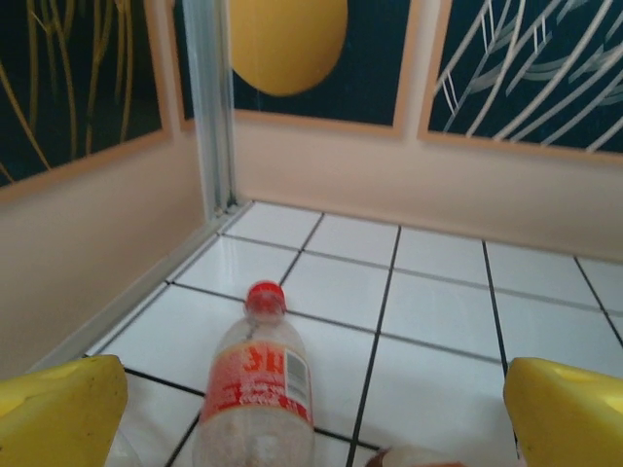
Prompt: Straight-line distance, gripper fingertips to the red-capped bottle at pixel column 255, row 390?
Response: Something like 4.5 inches.

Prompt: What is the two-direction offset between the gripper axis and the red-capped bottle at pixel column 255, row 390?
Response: Go 1.2 inches to the left and 3.3 inches down.

